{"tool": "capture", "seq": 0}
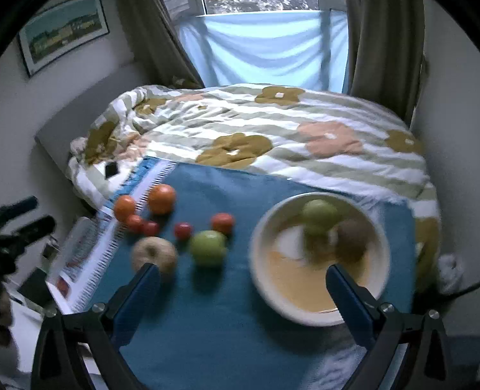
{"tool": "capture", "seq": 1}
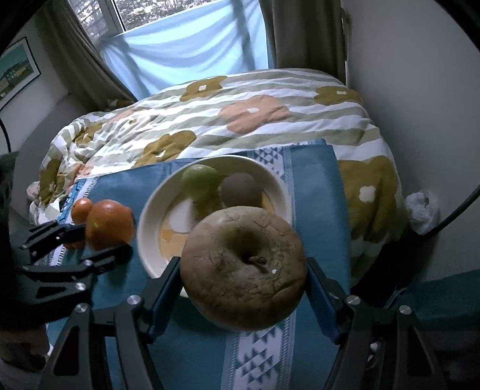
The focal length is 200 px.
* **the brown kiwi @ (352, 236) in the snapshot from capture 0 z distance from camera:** 23.3cm
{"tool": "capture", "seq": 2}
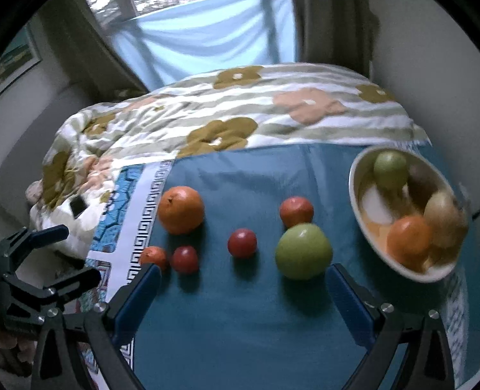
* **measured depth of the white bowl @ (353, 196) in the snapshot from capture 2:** 18.8cm
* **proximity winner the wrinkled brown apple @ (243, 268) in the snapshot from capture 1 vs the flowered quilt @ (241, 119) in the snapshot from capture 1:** The wrinkled brown apple
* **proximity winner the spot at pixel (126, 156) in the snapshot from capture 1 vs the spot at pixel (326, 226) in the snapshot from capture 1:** The spot at pixel (326, 226) in the snapshot from capture 1
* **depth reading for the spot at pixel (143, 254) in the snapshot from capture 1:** 21.3cm
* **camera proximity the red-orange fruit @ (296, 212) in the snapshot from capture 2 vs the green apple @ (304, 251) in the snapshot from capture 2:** The green apple
